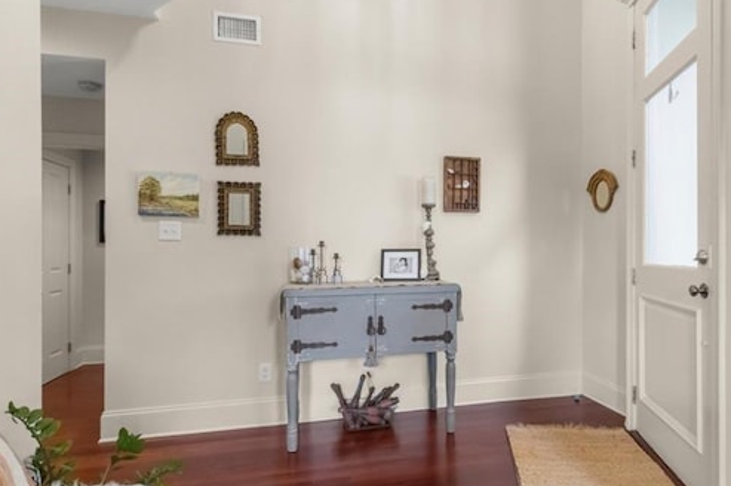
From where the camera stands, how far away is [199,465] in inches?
91.2

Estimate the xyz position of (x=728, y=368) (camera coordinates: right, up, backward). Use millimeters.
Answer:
(1424, -491, -1558)

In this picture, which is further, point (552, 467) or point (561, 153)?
point (561, 153)

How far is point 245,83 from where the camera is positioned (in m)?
2.87

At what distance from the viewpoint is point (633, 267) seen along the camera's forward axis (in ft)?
8.21

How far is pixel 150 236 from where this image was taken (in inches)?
109

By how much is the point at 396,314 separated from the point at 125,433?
1.56 m

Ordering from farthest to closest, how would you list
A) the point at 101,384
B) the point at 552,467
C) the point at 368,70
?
the point at 101,384, the point at 368,70, the point at 552,467

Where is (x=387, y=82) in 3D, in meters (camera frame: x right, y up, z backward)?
(0.17, 1.10, -3.03)

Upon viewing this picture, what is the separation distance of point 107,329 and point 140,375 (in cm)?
33

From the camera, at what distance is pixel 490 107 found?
3.17 m

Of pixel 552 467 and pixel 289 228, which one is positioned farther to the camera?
pixel 289 228

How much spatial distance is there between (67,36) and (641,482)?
3.87 m

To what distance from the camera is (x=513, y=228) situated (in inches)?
125

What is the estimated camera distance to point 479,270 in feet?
10.2

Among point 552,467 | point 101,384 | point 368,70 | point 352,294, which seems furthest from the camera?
point 101,384

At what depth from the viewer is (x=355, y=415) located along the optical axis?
2.70m

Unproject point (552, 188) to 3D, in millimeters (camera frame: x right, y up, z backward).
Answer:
(1441, 413, -3235)

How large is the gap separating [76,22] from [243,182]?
4.11 feet

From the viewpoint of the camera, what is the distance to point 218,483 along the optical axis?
2119 millimetres

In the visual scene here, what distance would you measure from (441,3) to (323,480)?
3111 millimetres

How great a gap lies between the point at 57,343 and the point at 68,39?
277cm
